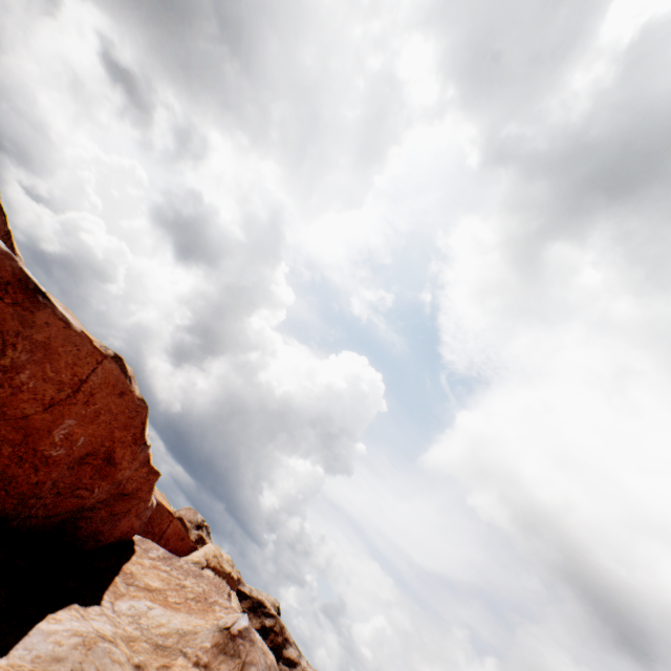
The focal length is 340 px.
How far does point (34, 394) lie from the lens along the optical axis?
13.5 metres

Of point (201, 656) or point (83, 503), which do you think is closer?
point (201, 656)

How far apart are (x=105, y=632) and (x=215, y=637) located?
5789 mm

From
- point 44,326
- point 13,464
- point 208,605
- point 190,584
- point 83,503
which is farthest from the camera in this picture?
point 190,584

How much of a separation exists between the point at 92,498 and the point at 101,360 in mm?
11042

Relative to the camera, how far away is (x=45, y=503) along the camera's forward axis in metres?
17.8

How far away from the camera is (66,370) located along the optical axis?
13.9 meters

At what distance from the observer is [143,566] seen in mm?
24562

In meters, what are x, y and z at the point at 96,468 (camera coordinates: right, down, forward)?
(-13.27, 7.38, 18.67)

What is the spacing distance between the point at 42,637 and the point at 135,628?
7.47 m

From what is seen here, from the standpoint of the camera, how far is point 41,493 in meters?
16.9

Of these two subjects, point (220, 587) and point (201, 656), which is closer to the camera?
point (201, 656)

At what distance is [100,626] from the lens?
15086 millimetres

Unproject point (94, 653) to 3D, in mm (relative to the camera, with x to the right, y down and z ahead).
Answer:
(-9049, 11967, 12617)

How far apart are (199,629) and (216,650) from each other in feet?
7.46

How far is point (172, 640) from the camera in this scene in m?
17.7

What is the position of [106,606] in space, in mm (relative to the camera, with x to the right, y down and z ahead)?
(-12355, 14616, 18094)

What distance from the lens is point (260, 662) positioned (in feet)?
59.0

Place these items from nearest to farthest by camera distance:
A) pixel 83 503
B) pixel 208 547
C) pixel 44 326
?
pixel 44 326, pixel 83 503, pixel 208 547

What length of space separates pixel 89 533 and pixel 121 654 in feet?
40.6

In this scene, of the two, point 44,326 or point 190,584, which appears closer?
point 44,326

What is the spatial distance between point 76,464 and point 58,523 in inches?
258

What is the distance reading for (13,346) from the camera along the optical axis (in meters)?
12.0
